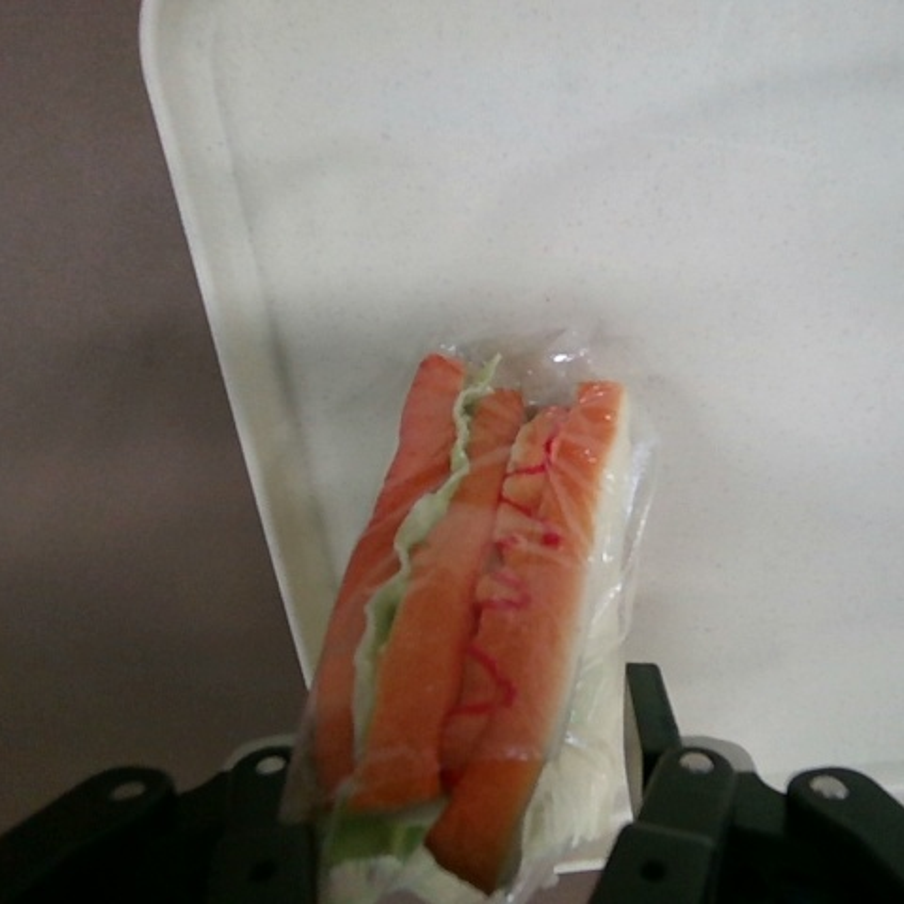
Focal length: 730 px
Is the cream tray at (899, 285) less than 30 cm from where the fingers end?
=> Yes
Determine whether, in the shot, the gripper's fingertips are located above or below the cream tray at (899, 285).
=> Below
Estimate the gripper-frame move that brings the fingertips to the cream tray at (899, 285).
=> Right by 9.8 cm, up by 9.2 cm, forward by 3.7 cm
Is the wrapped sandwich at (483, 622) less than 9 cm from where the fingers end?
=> Yes
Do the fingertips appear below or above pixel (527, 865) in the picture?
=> Above
